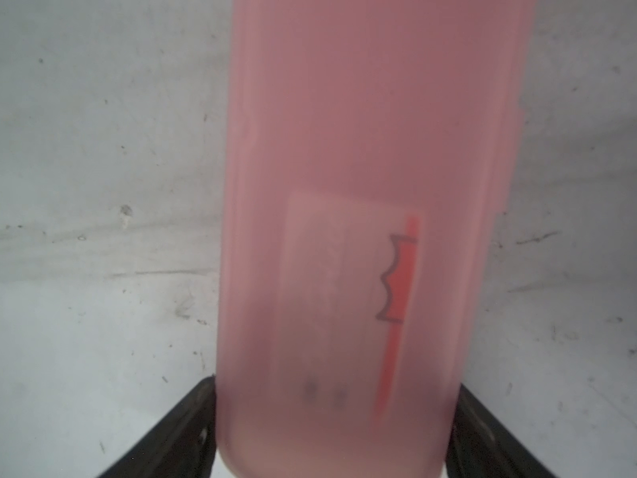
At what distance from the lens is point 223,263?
0.095m

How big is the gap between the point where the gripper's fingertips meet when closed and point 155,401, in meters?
0.072

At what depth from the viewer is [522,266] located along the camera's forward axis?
8.3 centimetres

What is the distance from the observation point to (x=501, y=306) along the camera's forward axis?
3.38 inches

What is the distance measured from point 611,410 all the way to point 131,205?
0.587ft

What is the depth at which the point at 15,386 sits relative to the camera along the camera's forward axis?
11.9 cm

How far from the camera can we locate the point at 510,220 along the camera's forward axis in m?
0.082

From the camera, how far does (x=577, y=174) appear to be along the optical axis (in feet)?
0.253

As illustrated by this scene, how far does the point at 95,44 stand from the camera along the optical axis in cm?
9.1

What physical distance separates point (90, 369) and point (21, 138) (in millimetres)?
84

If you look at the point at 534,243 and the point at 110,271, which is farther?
the point at 110,271

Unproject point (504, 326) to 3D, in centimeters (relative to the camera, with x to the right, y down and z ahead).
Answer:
(6.3, 2.7, 8.7)

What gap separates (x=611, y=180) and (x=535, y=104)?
3.2cm

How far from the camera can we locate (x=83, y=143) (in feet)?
0.318

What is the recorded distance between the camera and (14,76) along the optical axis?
3.79 inches

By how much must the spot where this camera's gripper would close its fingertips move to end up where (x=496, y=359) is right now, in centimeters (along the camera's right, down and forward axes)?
(5.6, -1.2, -0.6)

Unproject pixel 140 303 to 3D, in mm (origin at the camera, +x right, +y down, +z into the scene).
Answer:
(-66, 22, 103)

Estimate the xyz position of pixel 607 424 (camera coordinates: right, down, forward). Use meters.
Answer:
(0.100, 0.059, 0.087)

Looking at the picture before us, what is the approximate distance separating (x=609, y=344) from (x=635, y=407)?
24 millimetres

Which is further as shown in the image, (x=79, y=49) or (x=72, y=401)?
(x=72, y=401)

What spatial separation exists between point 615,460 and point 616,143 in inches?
3.97

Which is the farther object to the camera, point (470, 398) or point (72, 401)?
point (72, 401)

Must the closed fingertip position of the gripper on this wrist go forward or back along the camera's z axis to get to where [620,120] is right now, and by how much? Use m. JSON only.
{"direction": "back", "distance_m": 0.021}

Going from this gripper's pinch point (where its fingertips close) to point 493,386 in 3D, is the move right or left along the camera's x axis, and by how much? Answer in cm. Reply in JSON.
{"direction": "right", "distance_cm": 5.5}
